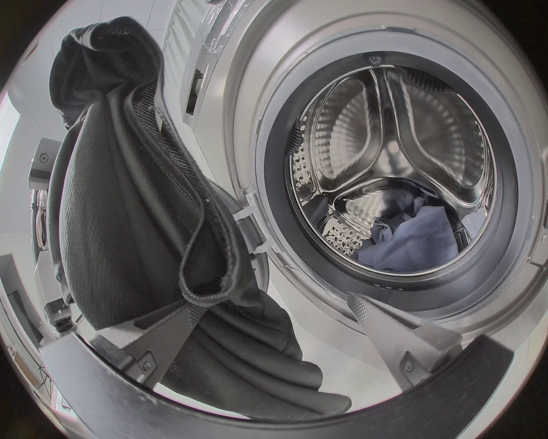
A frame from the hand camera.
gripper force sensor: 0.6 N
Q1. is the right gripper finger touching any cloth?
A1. No, the right finger isn't touching any cloth.

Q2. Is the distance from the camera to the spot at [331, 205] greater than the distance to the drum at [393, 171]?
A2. yes

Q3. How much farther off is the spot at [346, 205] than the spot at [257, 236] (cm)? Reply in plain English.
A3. 17.1 cm more distance.

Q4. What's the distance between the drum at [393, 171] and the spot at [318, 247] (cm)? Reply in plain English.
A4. Straight line: 26.7 cm.

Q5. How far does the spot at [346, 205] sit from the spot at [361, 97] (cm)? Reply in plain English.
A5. I get 32.0 cm.

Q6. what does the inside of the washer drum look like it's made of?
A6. It looks like shiny, perforated metal.

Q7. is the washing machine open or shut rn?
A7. open

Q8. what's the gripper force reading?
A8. 0.6 N

